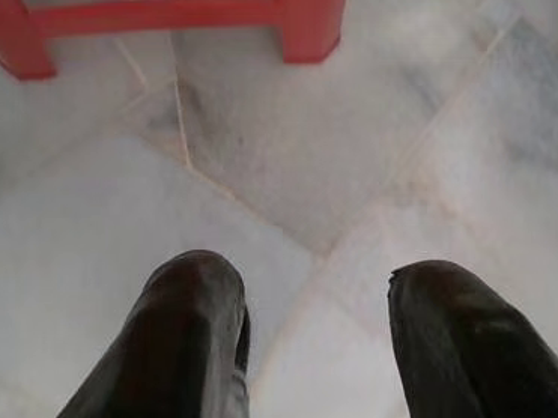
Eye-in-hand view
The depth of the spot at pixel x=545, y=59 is 659 mm.
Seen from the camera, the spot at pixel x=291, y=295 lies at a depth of 634 mm.
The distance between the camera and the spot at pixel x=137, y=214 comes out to 626 mm.
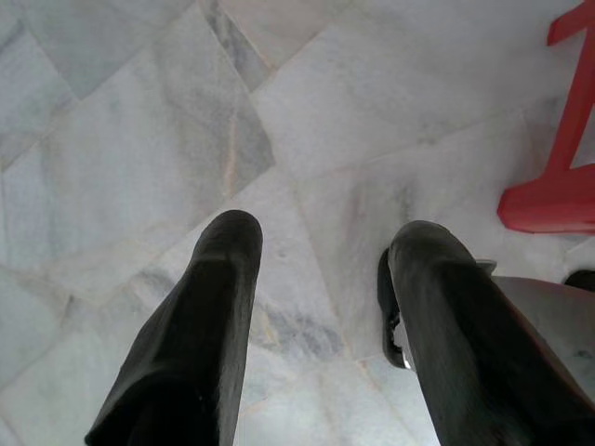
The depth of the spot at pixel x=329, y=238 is 652 mm.
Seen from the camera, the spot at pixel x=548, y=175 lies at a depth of 501 mm.
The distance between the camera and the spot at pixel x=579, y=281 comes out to 587 mm.
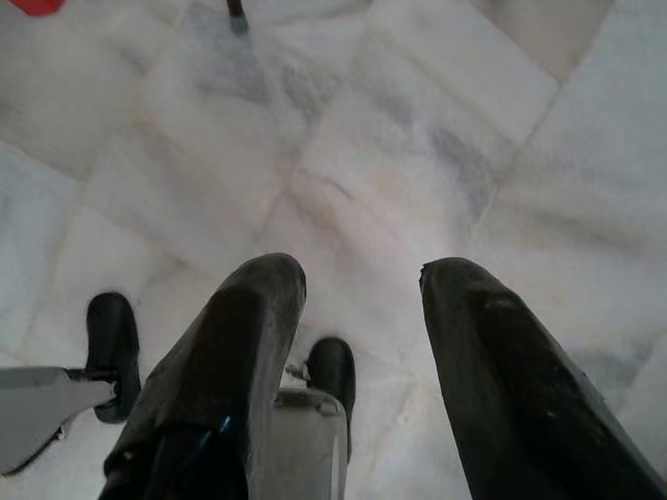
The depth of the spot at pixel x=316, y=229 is 640 mm.
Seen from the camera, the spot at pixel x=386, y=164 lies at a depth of 637 mm.
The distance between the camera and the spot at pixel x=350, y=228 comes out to 638 mm.
